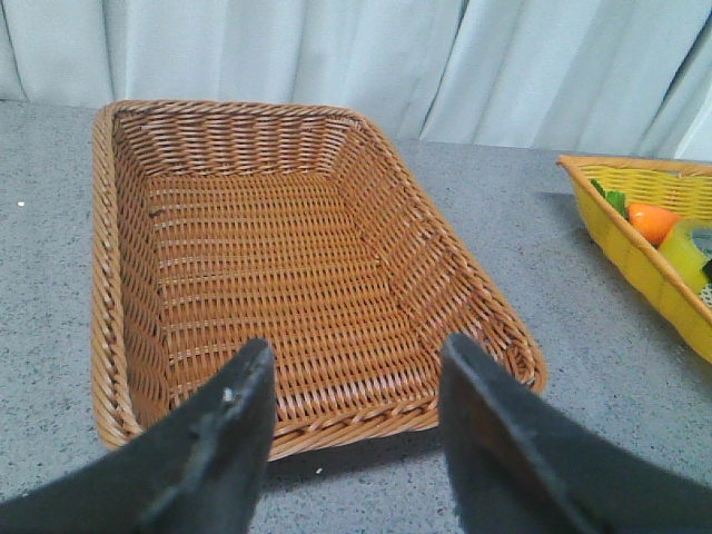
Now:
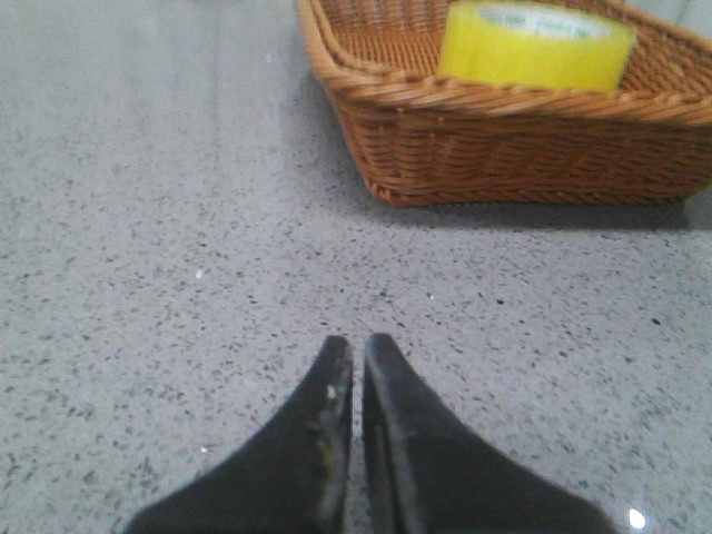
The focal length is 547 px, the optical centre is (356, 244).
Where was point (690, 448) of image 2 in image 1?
out of view
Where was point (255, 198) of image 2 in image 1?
hidden
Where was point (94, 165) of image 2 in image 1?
out of view
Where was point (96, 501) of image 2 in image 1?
out of view
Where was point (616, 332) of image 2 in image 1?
out of view
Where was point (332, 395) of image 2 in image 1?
on the gripper
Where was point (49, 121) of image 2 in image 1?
out of view
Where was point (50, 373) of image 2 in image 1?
out of view
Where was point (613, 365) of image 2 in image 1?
out of view
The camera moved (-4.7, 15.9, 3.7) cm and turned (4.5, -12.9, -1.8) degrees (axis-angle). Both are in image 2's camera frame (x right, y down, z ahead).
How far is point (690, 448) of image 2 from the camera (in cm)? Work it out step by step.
Same point in image 1: out of view, so can't triangulate
Depth by eye: about 16.3 cm
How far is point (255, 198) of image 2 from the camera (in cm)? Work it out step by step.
Same point in image 1: hidden, so can't triangulate
Depth by eye: about 24.7 cm
